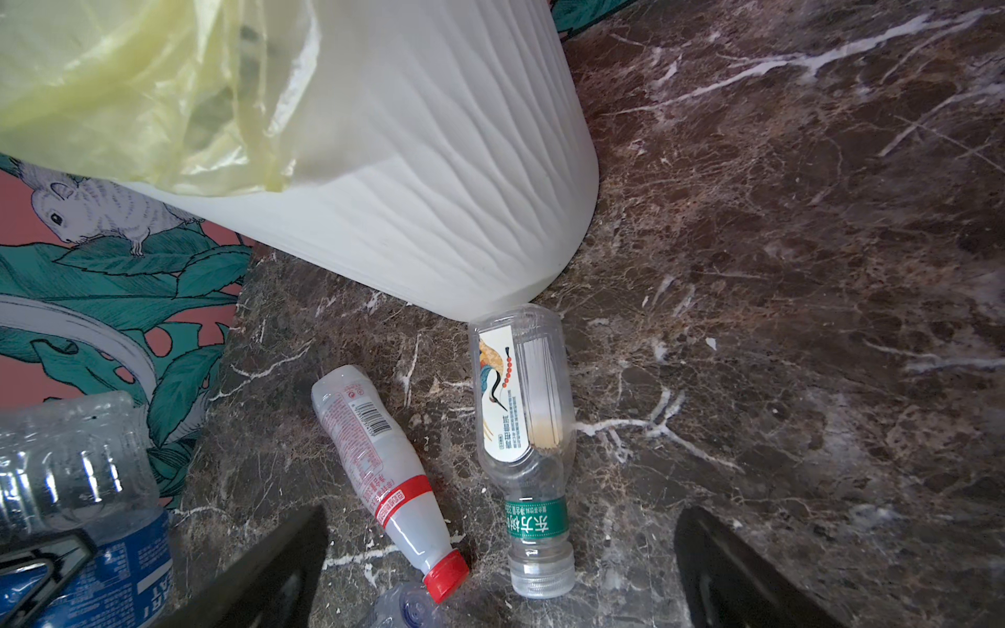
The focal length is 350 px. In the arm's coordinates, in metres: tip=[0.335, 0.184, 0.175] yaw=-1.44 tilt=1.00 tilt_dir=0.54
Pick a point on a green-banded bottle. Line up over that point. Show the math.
Green-banded bottle: pixel (523, 413)
Spot straight below the gripper: (639, 506)
Offset right in the picture ≈ -0.046 m
Offset up in the picture ≈ 0.047 m
Picture right, in the arm's axes = (cos(yaw), sin(yaw)) = (cos(-1.44), sin(-1.44)) = (0.130, -0.991)
Picture up, in the arm's axes = (-sin(yaw), cos(yaw)) = (0.991, 0.130)
Move = offset right · picture right + offset up · picture up = -0.046 · (0.130, -0.991) + 0.047 · (0.991, 0.130) = (0.041, 0.052) m
Goal = tip + move = (0.335, 0.184) + (0.041, 0.052) = (0.376, 0.236) m
Distance to move = √(0.041² + 0.052²) = 0.066 m
Already lined up (within 0.02 m)? 0.066 ≥ 0.02, so no
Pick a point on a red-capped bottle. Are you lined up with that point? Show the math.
Red-capped bottle: pixel (376, 452)
Spot straight below the gripper: (639, 506)
Offset right in the picture ≈ -0.185 m
Offset up in the picture ≈ 0.033 m
Picture right, in the arm's axes = (cos(yaw), sin(yaw)) = (cos(-1.44), sin(-1.44)) = (0.130, -0.991)
Picture up, in the arm's axes = (-sin(yaw), cos(yaw)) = (0.991, 0.130)
Move = offset right · picture right + offset up · picture up = -0.185 · (0.130, -0.991) + 0.033 · (0.991, 0.130) = (0.009, 0.188) m
Goal = tip + move = (0.335, 0.184) + (0.009, 0.188) = (0.344, 0.372) m
Distance to move = √(0.009² + 0.188²) = 0.188 m
Lined up (within 0.02 m)? 0.188 ≥ 0.02, so no
